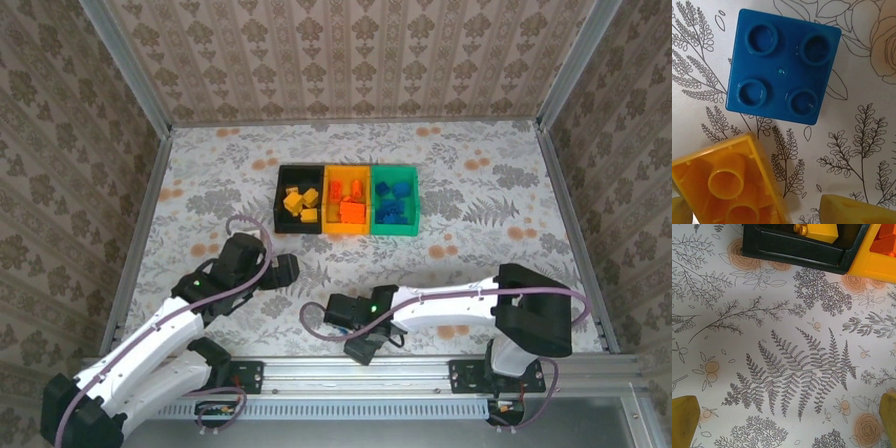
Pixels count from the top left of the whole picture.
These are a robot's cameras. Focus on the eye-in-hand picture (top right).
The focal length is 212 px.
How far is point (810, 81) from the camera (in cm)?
6.9
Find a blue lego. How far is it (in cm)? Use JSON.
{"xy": [784, 65], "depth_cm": 6.8}
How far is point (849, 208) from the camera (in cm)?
7.6
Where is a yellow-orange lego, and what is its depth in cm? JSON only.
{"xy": [735, 203], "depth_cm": 7.7}
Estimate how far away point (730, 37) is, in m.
0.08
